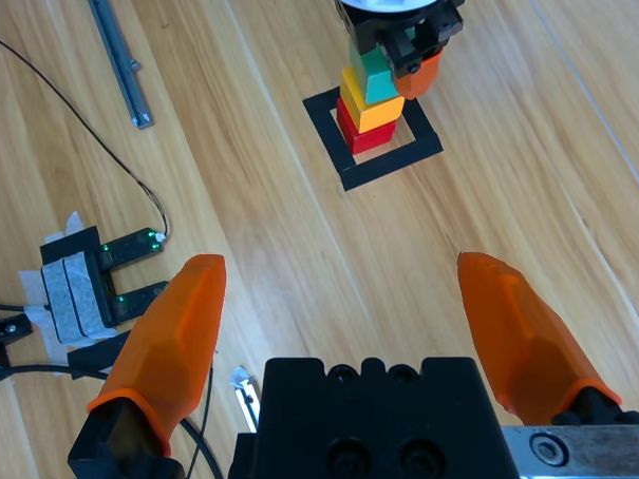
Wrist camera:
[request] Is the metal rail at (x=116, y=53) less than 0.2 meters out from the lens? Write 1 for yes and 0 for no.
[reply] 0
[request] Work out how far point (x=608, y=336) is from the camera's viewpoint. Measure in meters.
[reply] 0.358 meters
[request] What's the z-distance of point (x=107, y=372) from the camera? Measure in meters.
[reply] 0.365 meters
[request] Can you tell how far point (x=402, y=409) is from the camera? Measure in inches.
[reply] 2.9 inches
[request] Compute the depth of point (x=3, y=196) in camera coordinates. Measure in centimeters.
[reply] 40.0 centimeters
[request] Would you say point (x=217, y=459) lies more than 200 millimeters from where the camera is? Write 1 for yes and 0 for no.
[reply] 1
